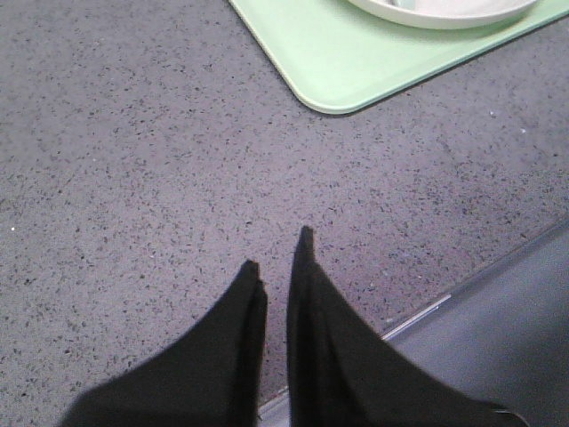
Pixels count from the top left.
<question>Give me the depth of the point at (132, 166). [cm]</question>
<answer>30.1 centimeters</answer>
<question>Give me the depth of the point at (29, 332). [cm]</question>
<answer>24.9 centimeters</answer>
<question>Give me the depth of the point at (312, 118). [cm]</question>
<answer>32.2 centimeters</answer>
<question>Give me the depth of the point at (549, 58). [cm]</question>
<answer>35.0 centimeters</answer>
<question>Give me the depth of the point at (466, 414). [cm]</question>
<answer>6.0 centimeters</answer>
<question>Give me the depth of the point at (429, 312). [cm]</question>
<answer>25.8 centimeters</answer>
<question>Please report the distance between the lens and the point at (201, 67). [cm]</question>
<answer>34.4 centimeters</answer>
